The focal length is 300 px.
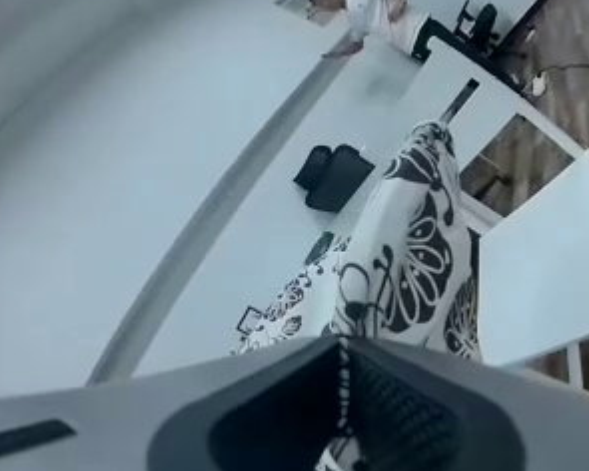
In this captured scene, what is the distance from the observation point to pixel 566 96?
41.94 inches

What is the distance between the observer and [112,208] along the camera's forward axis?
159.1 cm

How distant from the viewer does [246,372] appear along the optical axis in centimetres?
8.4

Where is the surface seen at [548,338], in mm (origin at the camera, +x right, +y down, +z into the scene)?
(387, 179, 366)

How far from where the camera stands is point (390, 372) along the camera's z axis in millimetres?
79

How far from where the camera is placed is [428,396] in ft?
0.21

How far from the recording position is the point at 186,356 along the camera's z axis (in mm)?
1474

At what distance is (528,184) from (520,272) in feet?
3.24

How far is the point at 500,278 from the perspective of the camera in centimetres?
56.8

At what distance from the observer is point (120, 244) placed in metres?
1.55

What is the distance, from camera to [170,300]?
5.063 ft

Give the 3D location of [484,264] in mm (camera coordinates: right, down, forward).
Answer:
(463, 84, 656)

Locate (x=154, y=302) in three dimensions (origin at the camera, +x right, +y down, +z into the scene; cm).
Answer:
(-70.9, 34.2, 152.7)

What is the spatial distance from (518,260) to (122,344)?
168.6cm

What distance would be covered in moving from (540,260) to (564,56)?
5.535 feet

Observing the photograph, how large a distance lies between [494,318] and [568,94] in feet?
4.72

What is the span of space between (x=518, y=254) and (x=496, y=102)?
13.51 inches
